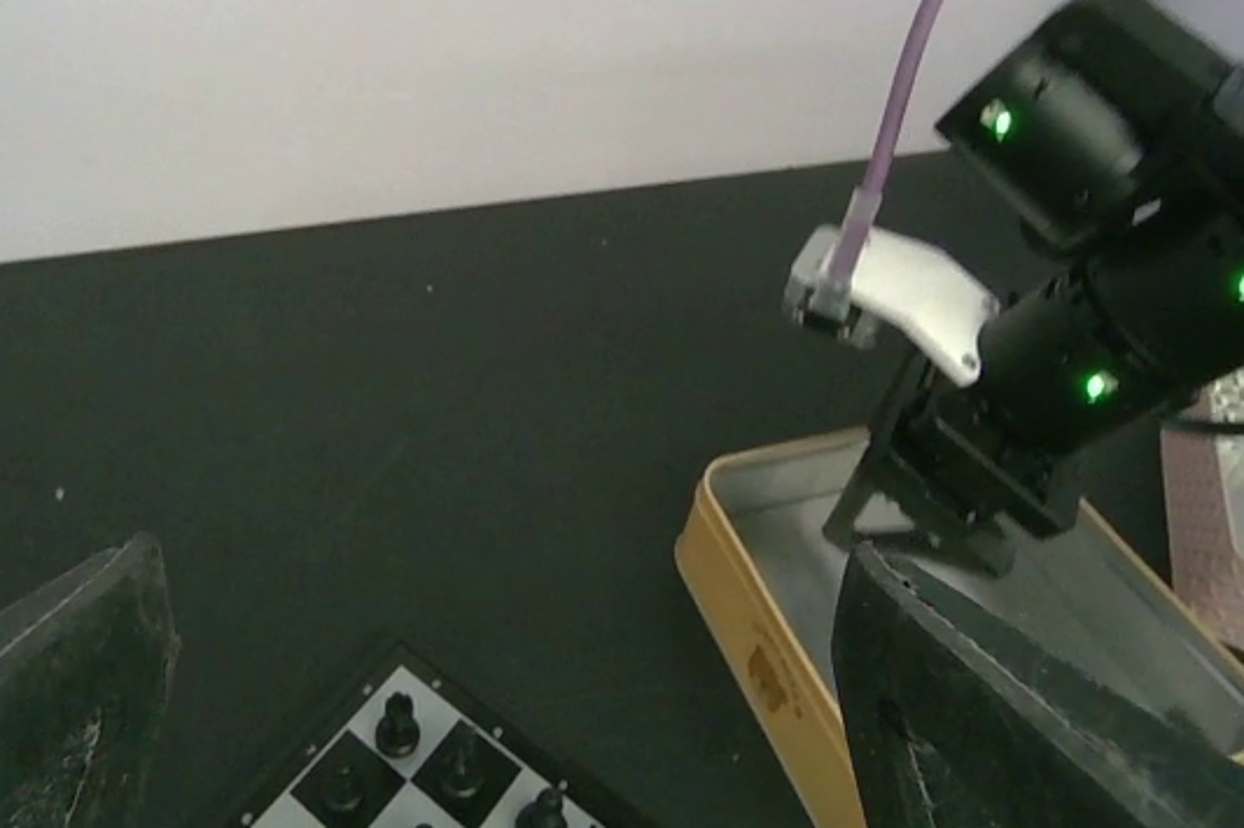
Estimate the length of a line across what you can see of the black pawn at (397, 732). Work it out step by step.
Physical span ~ 2.5 cm
Endpoints: (397, 693), (397, 756)
Span in pixels = 756 - 693 = 63 px
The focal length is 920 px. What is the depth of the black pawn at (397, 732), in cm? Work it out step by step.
Distance = focal length * physical span / span in pixels = 920 * 2.5 / 63 = 36.5 cm
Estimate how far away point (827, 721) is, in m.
0.343
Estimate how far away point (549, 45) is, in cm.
64.9
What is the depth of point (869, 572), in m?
0.087
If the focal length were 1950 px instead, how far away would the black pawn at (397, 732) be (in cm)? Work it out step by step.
Distance = focal length * physical span / span in pixels = 1950 * 2.5 / 63 = 77.4 cm
